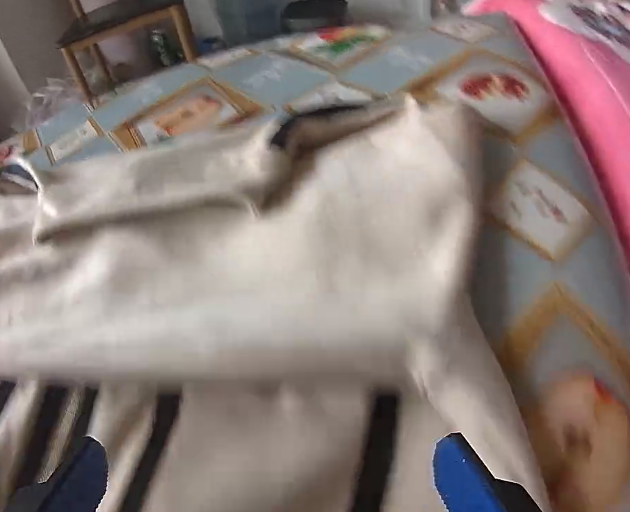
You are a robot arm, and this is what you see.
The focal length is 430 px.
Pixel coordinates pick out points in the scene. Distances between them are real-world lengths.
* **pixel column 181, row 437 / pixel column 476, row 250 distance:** 18 cm
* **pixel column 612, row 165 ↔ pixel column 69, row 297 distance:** 40 cm
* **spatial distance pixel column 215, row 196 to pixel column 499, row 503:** 24 cm
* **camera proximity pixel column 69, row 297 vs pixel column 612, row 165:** Pixel column 69, row 297
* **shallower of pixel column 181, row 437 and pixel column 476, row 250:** Pixel column 181, row 437
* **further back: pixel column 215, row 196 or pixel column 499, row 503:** Pixel column 215, row 196
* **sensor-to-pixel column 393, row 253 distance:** 20 cm
